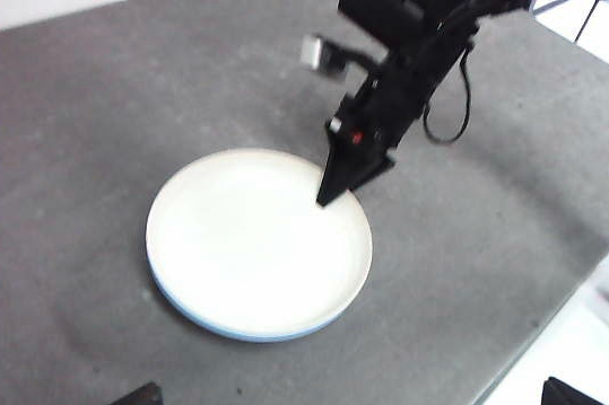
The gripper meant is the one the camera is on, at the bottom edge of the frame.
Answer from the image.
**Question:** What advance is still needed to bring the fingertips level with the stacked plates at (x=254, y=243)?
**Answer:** 39 cm.

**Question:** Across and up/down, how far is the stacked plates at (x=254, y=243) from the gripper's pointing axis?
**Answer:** 10 cm left / 8 cm down.

